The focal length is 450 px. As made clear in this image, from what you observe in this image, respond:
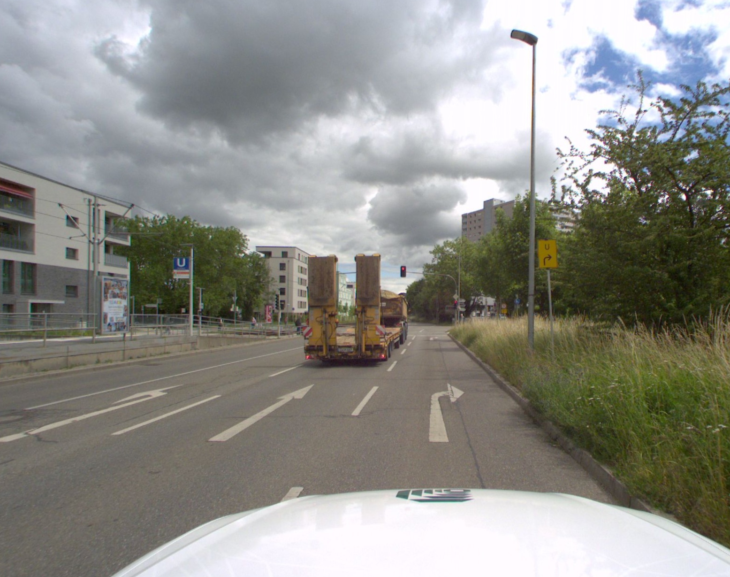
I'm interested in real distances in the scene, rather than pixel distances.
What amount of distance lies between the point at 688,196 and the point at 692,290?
6.72ft

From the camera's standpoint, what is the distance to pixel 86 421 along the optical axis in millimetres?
7544

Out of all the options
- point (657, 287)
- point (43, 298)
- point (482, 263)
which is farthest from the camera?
point (43, 298)

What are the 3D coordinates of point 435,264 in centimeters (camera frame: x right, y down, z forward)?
(1283, -399, 7818)

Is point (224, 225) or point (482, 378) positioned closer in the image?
point (482, 378)

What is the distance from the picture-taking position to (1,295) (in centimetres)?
3870

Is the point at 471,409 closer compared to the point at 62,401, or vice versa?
the point at 471,409

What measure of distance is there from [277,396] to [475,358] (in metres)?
8.05

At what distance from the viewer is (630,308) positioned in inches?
399

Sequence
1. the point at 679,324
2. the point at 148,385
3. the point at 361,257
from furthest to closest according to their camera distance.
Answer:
the point at 361,257 → the point at 148,385 → the point at 679,324

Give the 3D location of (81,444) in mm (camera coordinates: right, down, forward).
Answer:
(-3479, 1954, 6173)

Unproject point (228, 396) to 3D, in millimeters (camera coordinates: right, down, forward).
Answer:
(-2610, 2153, 9412)

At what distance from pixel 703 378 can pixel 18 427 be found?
29.6ft

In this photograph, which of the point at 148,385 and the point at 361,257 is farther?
the point at 361,257

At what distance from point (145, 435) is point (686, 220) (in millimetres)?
11334

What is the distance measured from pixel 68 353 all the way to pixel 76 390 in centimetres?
407

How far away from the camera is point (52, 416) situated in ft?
26.2

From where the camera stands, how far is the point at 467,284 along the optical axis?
7187 cm

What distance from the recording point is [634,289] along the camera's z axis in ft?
35.7

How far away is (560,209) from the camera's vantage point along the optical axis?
11539 millimetres

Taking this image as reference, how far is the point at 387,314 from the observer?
25.0 metres

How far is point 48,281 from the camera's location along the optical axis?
4302cm

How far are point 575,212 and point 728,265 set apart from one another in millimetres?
4132
